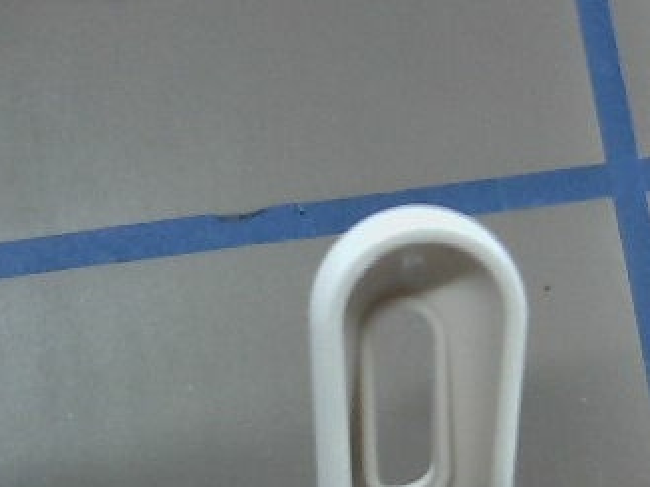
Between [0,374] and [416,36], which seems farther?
[416,36]

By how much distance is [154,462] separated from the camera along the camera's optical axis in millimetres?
243

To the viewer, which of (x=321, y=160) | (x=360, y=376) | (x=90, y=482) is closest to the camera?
(x=360, y=376)

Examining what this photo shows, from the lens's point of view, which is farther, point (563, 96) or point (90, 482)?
point (563, 96)

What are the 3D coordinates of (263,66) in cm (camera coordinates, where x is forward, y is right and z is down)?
(26.8, -1.7, -4.9)

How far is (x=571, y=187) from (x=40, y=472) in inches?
6.51

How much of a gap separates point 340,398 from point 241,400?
0.376ft

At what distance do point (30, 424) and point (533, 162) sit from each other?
156 mm

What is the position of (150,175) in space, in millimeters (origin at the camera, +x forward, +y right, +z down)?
(259, -48, -18)

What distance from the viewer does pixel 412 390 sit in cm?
24.8

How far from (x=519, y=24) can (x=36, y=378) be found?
16.8cm

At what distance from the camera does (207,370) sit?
24.9cm

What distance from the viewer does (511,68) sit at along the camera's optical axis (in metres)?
0.272

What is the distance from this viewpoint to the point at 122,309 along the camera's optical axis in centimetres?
25.1

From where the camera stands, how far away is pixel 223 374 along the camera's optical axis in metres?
0.249

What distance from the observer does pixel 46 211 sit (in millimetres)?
255

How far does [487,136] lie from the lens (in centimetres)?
26.8

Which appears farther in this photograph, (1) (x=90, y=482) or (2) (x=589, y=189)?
(2) (x=589, y=189)

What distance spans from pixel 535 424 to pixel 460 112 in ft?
0.297

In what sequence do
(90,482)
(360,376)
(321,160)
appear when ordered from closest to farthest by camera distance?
(360,376) < (90,482) < (321,160)

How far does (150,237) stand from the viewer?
0.838 ft

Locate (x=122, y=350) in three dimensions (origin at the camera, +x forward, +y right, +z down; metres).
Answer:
(0.249, -0.054, 0.029)

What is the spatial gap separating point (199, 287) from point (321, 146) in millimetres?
52
